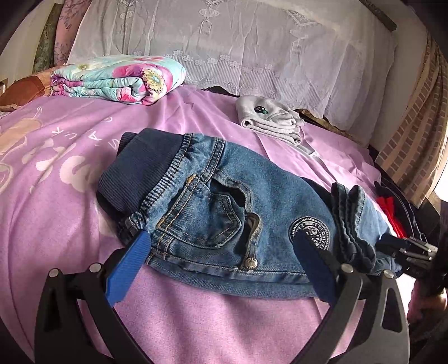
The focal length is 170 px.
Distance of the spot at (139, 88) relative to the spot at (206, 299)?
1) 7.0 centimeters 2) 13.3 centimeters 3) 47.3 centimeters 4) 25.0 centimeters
3
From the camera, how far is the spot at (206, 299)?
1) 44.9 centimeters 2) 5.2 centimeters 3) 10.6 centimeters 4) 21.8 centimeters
3
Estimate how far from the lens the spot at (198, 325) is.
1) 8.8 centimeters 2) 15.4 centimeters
1
